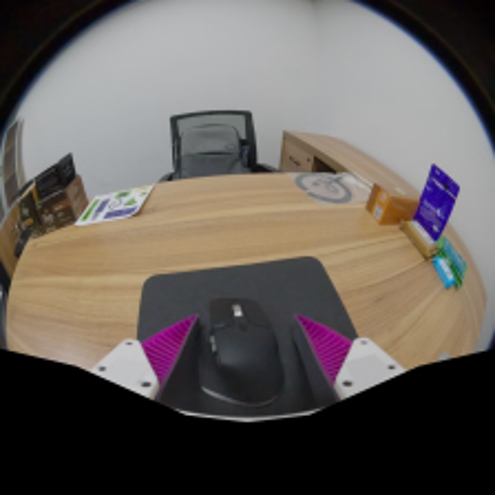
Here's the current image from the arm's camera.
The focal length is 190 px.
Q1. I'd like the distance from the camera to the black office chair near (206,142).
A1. I'd say 74.6 centimetres.

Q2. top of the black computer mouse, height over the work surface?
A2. It reaches 4.9 centimetres.

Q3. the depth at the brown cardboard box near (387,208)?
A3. About 34.1 centimetres.

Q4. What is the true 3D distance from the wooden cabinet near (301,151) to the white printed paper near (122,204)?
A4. They're about 93.5 centimetres apart.

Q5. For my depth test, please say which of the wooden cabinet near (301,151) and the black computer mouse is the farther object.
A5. It would be the wooden cabinet.

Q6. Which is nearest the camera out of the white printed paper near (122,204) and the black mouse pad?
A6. The black mouse pad is in front.

